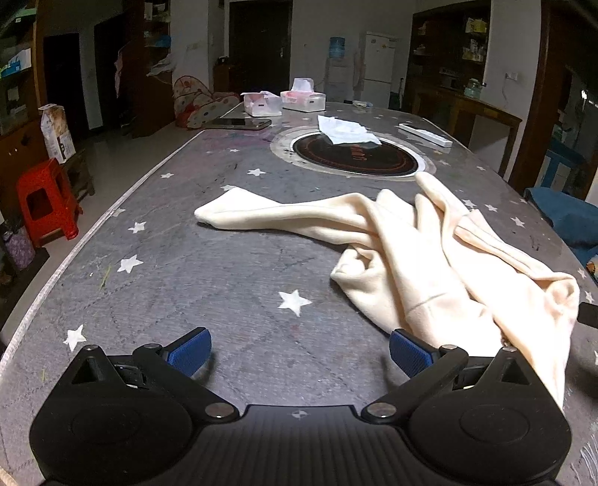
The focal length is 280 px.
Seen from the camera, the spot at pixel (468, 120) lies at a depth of 92.7 in.
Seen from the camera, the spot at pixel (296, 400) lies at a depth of 5.8 in.
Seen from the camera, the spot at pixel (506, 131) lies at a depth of 72.5 in.
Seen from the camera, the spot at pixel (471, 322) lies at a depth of 6.0 in.
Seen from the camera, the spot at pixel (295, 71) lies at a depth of 153.1 in.
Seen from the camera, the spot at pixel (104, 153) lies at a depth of 102.3 in.
